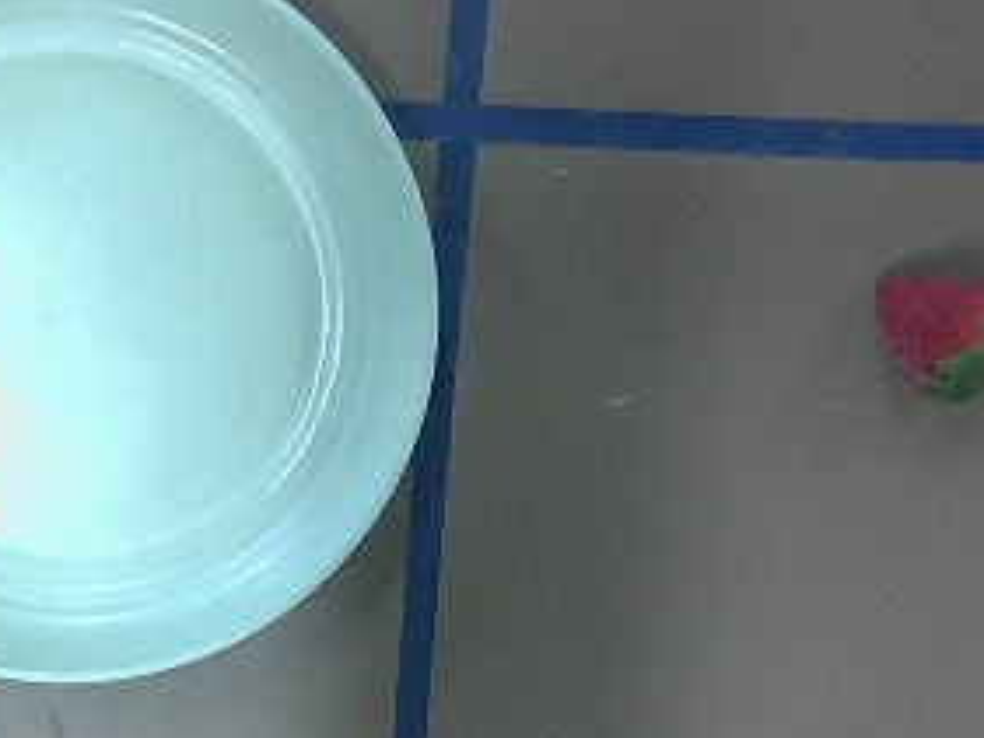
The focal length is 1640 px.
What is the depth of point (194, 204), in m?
0.435
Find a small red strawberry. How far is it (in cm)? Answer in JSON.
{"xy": [950, 337], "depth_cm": 42.5}
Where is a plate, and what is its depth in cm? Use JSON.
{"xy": [57, 302], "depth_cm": 44.1}
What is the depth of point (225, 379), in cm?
44.8
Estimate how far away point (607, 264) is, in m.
0.447
